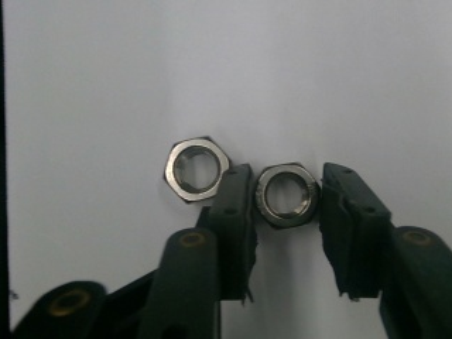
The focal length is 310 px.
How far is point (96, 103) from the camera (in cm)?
11.1
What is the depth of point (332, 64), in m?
0.114
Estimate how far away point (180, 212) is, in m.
0.110
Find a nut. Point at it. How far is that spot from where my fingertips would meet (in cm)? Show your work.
Where the fingertips would meet: at (285, 187), depth ≈ 11.2 cm
Nut: at (191, 147), depth ≈ 10.3 cm
Forward = object depth - fingertip depth = 10.3 - 11.2 = -0.9 cm
Right of the fingertips ≈ -3.2 cm
Down from the fingertips ≈ -1.4 cm
Distance = √(forward² + right² + down²) = √((-0.9)² + (-3.2)² + (-1.4)²) = 3.6 cm
